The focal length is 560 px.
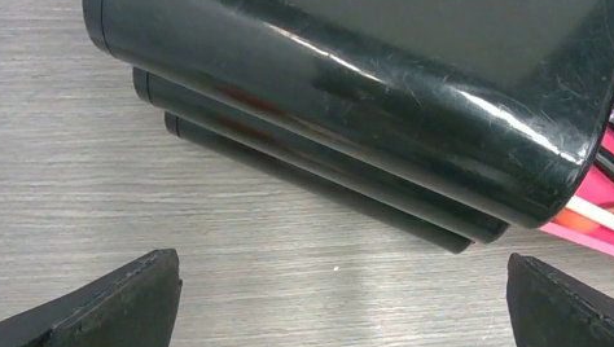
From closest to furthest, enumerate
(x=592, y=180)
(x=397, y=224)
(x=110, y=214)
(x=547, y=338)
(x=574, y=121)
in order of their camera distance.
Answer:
(x=547, y=338), (x=574, y=121), (x=592, y=180), (x=397, y=224), (x=110, y=214)

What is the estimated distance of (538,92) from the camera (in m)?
0.186

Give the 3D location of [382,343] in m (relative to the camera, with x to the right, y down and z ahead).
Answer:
(0.048, 0.107, 0.345)

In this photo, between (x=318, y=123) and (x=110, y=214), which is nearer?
(x=318, y=123)

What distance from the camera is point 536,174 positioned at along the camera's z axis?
0.616ft

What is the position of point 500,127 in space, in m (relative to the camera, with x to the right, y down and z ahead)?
(0.066, -0.016, 0.187)

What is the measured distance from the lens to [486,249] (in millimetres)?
359

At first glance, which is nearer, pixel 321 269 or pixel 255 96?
pixel 255 96

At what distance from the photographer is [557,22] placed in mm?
192

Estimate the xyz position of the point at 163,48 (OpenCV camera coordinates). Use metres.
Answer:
(-0.051, -0.045, 0.208)

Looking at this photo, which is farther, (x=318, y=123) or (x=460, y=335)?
(x=460, y=335)

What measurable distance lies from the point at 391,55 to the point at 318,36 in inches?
1.02

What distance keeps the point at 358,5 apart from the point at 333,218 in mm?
191

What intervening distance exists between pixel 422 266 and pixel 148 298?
0.838 ft

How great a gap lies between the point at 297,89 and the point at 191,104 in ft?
0.276

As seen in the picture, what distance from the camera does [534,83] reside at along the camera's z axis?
187mm

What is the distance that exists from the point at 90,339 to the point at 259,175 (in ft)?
0.893

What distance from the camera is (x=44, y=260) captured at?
36.0 centimetres

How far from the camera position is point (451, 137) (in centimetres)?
19.1

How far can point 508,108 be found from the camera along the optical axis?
186mm

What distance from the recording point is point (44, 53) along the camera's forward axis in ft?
1.282

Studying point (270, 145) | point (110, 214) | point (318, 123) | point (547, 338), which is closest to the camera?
point (547, 338)

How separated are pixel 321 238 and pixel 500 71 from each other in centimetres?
19.7
